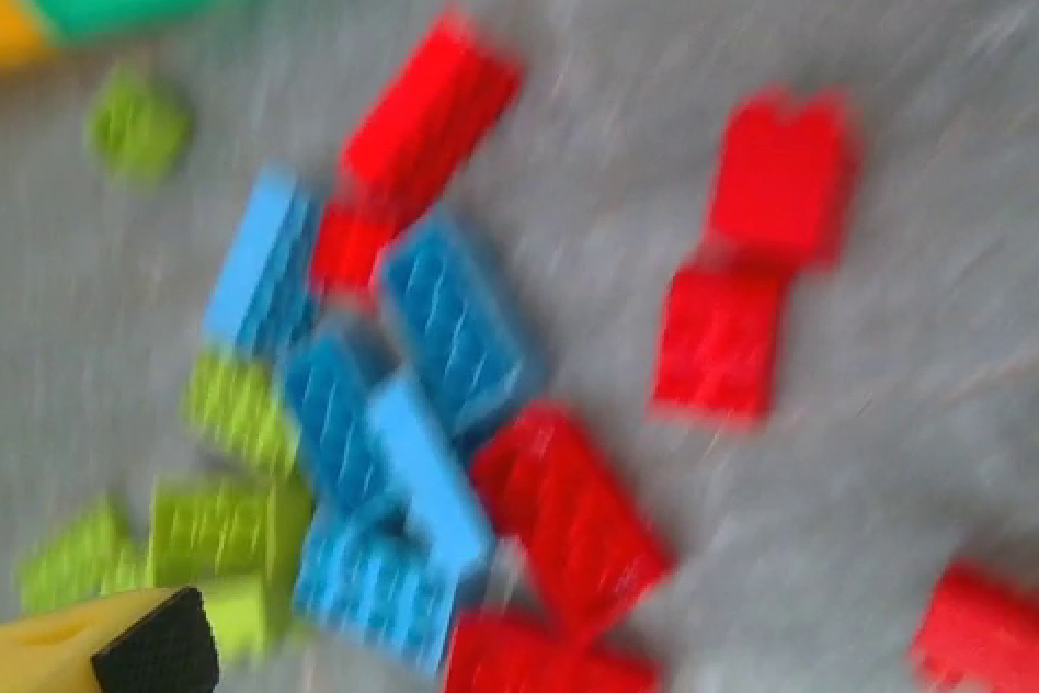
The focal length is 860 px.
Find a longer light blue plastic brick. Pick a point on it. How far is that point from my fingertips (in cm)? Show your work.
Where the fingertips would meet: pixel (630, 626), depth ≈ 9.3 cm
Longer light blue plastic brick: pixel (259, 312), depth ≈ 30.8 cm
Forward = object depth - fingertip depth = 30.8 - 9.3 = 21.5 cm
Right of the fingertips ≈ -13.3 cm
Down from the fingertips ≈ -3.2 cm
Total distance = sqrt(forward^2 + right^2 + down^2) = sqrt(21.5^2 + (-13.3)^2 + (-3.2)^2) = 25.5 cm
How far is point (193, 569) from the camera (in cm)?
31.5
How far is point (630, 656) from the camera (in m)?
0.261
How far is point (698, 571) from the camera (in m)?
0.258
